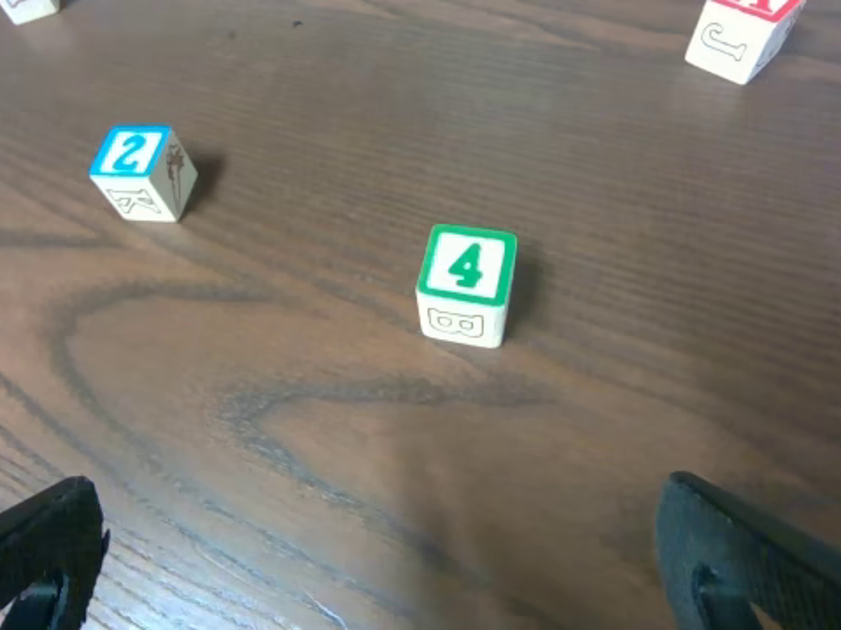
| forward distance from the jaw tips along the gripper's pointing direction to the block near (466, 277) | 4.1 inches |
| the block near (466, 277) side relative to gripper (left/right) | right |
